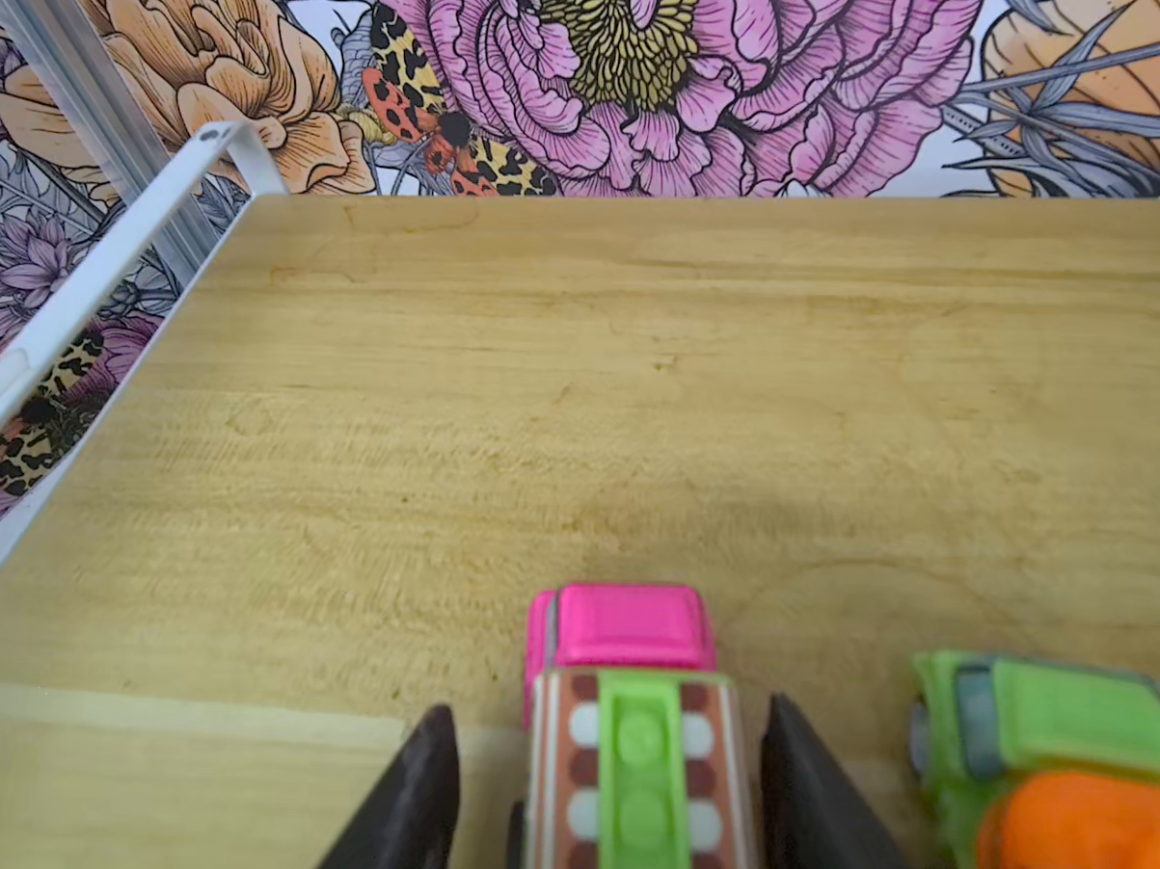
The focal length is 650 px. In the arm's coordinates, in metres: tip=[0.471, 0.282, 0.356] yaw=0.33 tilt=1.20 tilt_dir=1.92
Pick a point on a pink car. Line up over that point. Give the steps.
Pink car: pixel (598, 624)
Where the gripper would land: (601, 738)
Offset right in the picture ≈ 0.001 m
Offset up in the picture ≈ 0.008 m
Picture right, in the arm's axes = (cos(yaw), sin(yaw)) = (cos(0.33), sin(0.33)) = (0.946, 0.324)
Picture up, in the arm's axes = (-sin(yaw), cos(yaw)) = (-0.324, 0.946)
Move = offset right * picture right + offset up * picture up = 0.001 * (0.946, 0.324) + 0.008 * (-0.324, 0.946) = (-0.002, 0.008) m
New position = tip + move = (0.471, 0.282) + (-0.002, 0.008) = (0.469, 0.290) m
Distance to move = sqrt((-0.002)^2 + 0.008^2) = 0.008 m
Already lined up (within 0.02 m)? 0.008 < 0.02, so yes
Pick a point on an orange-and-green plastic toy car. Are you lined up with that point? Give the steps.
Orange-and-green plastic toy car: pixel (1047, 752)
Where the gripper would land: (601, 738)
Offset right in the picture ≈ 0.051 m
Offset up in the picture ≈ -0.007 m
Picture right, in the arm's axes = (cos(yaw), sin(yaw)) = (cos(0.33), sin(0.33)) = (0.946, 0.324)
Picture up, in the arm's axes = (-sin(yaw), cos(yaw)) = (-0.324, 0.946)
Move = offset right * picture right + offset up * picture up = 0.051 * (0.946, 0.324) + (-0.007) * (-0.324, 0.946) = (0.051, 0.010) m
New position = tip + move = (0.471, 0.282) + (0.051, 0.010) = (0.522, 0.292) m
Distance to move = sqrt(0.051^2 + 0.010^2) = 0.052 m
Lined up (within 0.02 m)? 0.052 >= 0.02, so no
